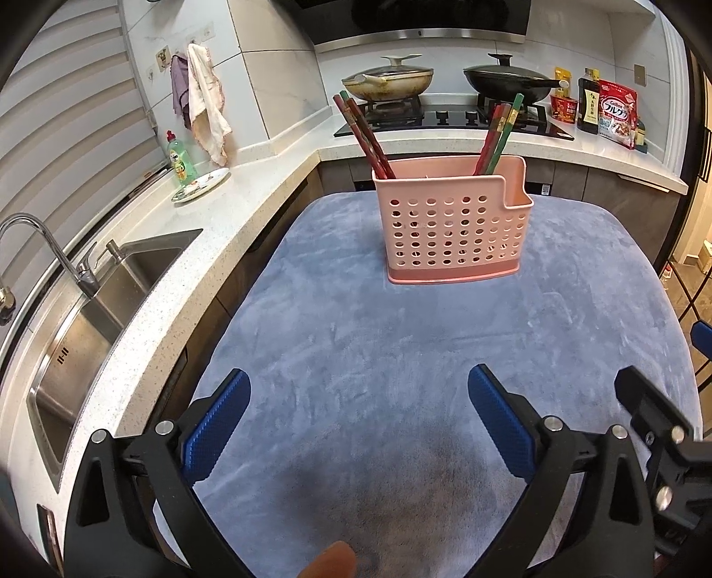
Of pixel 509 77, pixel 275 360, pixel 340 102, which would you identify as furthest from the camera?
pixel 509 77

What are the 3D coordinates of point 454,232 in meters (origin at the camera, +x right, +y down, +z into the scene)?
(0.109, -0.063, 0.289)

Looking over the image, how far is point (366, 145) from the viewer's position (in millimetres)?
266

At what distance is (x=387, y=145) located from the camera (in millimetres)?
647

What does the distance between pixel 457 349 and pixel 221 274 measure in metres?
0.355

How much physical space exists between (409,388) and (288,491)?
0.157 meters

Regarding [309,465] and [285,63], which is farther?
[285,63]

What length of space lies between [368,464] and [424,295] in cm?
20.8

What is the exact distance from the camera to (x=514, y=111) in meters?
0.207

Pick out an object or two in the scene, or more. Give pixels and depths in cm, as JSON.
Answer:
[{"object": "pink perforated caddy", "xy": [450, 230], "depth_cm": 28.9}, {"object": "grey-blue cloth", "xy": [445, 347], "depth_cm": 28.0}]

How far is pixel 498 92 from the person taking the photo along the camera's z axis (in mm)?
618

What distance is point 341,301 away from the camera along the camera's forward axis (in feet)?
1.155

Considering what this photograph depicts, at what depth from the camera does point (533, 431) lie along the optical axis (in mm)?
62

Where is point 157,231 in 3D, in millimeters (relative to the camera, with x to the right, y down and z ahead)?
(-520, -147, 564)

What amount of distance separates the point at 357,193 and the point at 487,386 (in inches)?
20.97

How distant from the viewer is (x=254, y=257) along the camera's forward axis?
48.8cm

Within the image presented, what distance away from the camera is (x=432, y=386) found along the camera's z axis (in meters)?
0.252

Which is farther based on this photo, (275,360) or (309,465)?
(275,360)
